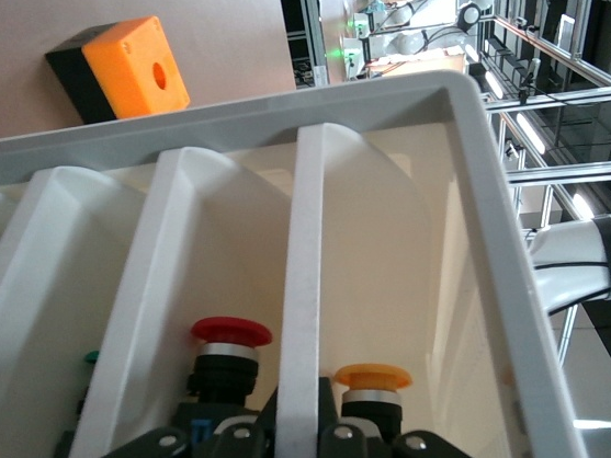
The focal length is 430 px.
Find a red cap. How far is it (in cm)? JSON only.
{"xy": [235, 331], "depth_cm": 20.2}
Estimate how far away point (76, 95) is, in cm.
33.5
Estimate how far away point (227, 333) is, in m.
0.201
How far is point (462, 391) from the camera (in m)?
0.220
